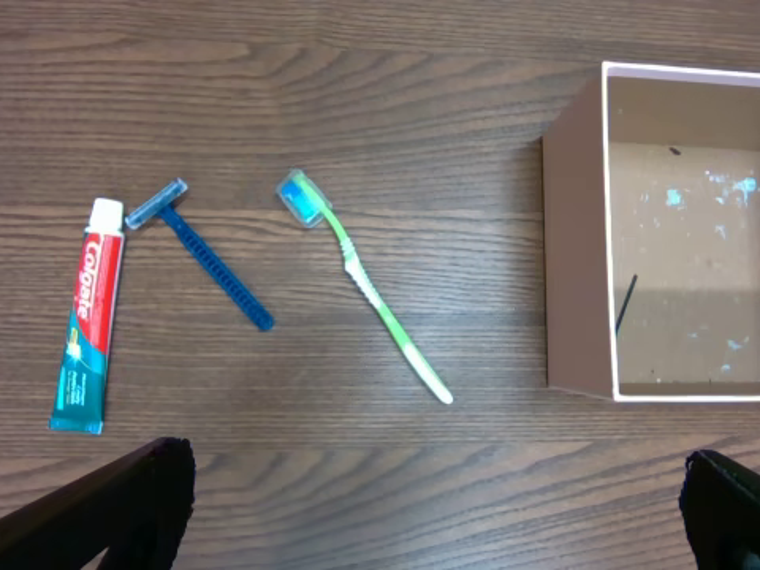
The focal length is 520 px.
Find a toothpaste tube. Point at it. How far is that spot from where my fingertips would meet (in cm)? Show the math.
Where the fingertips would meet: at (430, 468), depth: about 9.5 cm
Toothpaste tube: at (76, 417), depth: about 31.1 cm
Forward = object depth - fingertip depth = 31.1 - 9.5 = 21.6 cm
Right of the fingertips: about -21.8 cm
Down from the fingertips: about 4.6 cm
Distance = sqrt(forward^2 + right^2 + down^2) = sqrt(21.6^2 + (-21.8)^2 + 4.6^2) = 31.0 cm
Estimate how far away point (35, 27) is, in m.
0.348
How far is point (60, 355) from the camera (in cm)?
32.4
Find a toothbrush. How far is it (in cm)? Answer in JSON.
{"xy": [298, 190], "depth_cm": 34.3}
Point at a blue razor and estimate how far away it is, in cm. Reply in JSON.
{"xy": [157, 206], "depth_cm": 32.8}
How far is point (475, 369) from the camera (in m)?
0.356
